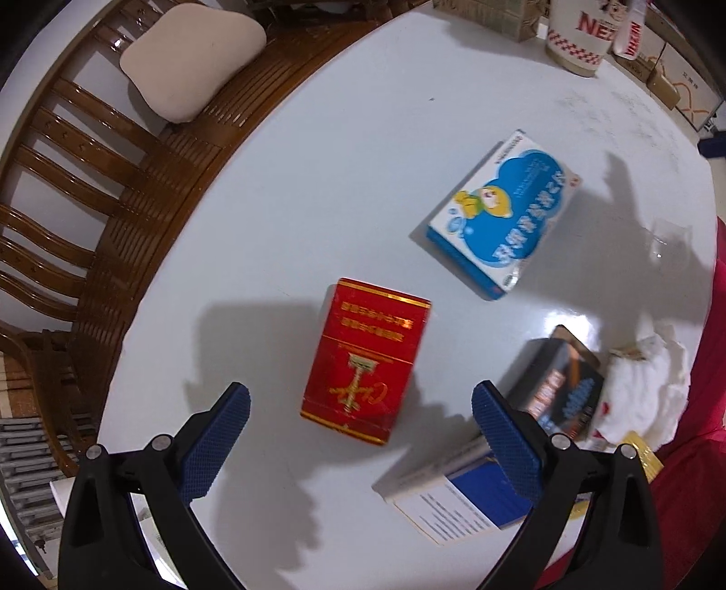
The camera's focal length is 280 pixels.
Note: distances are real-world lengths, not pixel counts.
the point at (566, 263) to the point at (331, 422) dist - 18.4 cm.
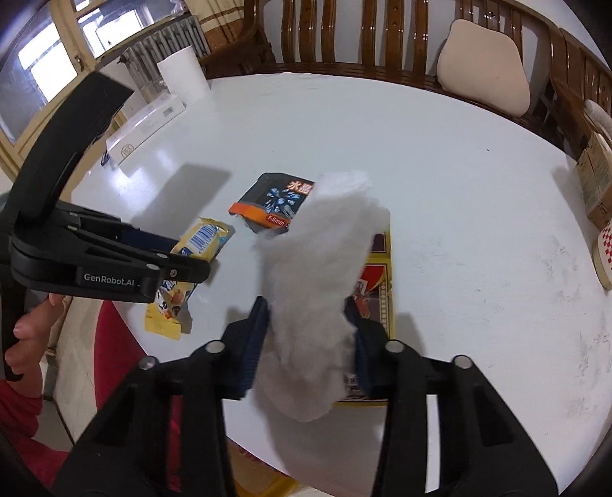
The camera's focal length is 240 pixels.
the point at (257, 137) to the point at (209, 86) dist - 33.7 cm.
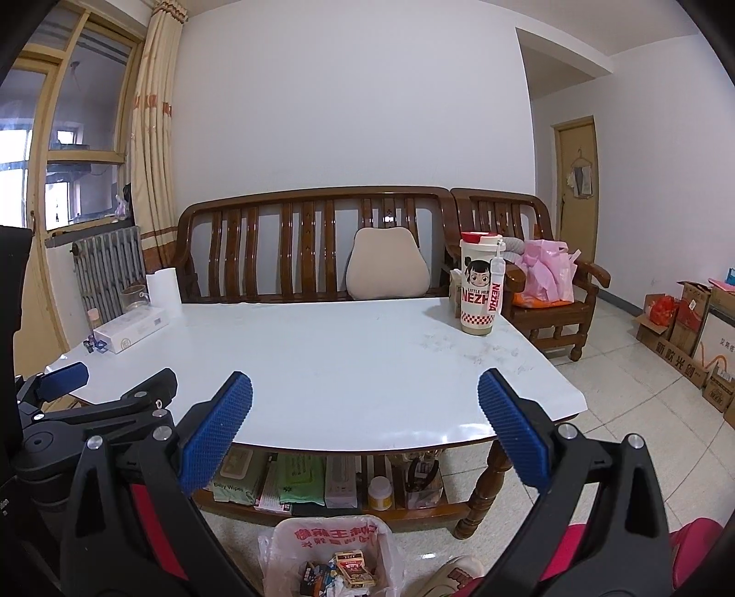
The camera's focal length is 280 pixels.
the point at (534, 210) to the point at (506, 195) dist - 21.7 cm.
